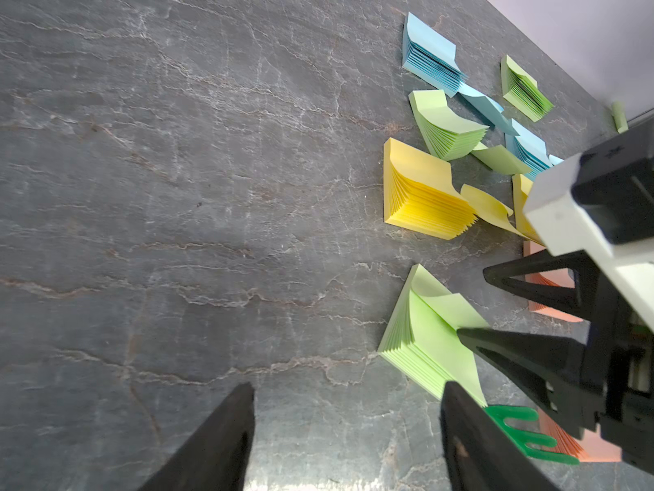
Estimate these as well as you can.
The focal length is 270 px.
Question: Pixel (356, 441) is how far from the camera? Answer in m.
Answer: 0.179 m

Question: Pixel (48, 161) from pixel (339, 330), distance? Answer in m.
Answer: 0.187 m

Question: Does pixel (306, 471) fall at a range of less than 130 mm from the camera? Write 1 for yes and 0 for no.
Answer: 0

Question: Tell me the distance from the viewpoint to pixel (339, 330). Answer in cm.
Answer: 19.3 cm

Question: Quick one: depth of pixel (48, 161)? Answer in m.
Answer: 0.152 m

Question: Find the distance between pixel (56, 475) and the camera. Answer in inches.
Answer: 5.0 in

